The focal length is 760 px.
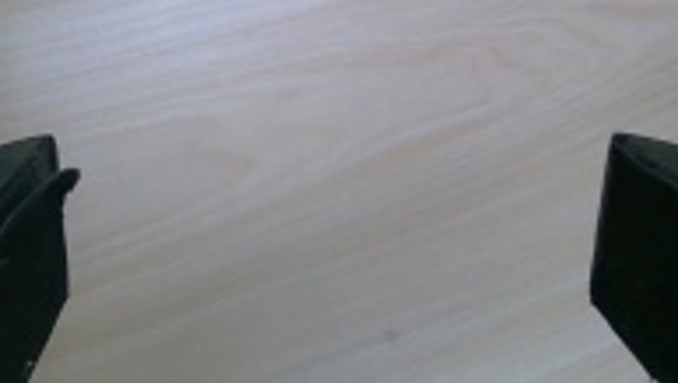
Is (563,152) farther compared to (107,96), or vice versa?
(563,152)

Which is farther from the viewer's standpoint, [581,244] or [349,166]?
[581,244]

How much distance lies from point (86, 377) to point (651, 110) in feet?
0.920

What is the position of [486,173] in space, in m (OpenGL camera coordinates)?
(0.063, 0.008, -0.342)

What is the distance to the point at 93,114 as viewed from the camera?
0.917ft

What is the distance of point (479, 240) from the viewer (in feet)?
1.119

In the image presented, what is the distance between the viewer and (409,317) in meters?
0.329

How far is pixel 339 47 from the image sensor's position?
316 millimetres

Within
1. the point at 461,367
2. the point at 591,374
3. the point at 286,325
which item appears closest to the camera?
the point at 286,325

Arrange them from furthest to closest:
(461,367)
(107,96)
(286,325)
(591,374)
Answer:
(591,374)
(461,367)
(286,325)
(107,96)

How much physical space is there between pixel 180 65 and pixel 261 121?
0.129ft

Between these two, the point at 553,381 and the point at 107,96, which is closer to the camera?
the point at 107,96

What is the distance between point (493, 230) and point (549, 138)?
0.050 metres

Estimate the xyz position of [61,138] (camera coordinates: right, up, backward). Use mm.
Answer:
(-104, 20, -275)

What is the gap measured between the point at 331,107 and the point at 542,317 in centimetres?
13.4

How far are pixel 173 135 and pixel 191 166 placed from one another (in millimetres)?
14

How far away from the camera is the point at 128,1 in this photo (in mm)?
284

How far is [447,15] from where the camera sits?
33.5cm

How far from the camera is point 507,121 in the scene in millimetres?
346

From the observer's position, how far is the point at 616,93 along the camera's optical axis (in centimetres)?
36.7

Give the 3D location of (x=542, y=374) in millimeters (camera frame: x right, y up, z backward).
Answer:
(88, -79, -353)

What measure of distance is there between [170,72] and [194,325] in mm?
99

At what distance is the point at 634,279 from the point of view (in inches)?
3.89
